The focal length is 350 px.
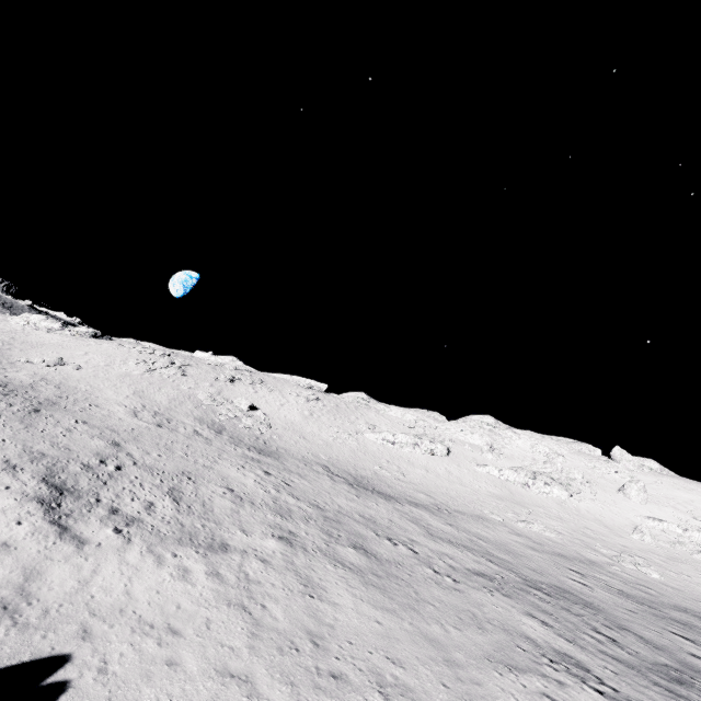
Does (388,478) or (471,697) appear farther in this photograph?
(388,478)

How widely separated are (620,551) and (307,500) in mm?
31622

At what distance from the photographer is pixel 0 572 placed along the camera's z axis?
34.0 ft

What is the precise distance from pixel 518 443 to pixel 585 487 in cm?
1411

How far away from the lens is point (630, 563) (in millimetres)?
30531

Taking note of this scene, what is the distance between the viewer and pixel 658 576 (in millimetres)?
28984

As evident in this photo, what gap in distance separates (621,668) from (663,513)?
41446 mm

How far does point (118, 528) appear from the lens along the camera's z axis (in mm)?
14133

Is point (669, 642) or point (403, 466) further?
point (403, 466)

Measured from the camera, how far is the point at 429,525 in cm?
2619

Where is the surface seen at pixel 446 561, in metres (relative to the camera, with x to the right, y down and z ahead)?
(5.26, 11.57, 19.23)

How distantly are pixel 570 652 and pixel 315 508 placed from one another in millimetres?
13701

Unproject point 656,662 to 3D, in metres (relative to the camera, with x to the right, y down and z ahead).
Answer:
(12.05, 12.27, 13.80)

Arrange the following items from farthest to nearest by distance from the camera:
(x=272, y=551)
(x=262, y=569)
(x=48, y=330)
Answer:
(x=48, y=330)
(x=272, y=551)
(x=262, y=569)

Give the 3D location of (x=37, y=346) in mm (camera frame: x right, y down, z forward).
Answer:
(-39898, -489, 44719)

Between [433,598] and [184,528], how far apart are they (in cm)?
1110

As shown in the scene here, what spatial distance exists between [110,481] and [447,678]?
16969mm

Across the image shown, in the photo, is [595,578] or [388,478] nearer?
[595,578]

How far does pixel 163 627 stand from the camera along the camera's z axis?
9.91 m

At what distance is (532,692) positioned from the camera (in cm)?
1020

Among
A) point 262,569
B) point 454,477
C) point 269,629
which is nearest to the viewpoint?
point 269,629

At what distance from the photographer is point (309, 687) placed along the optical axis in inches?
349

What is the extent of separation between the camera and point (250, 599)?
11922 mm
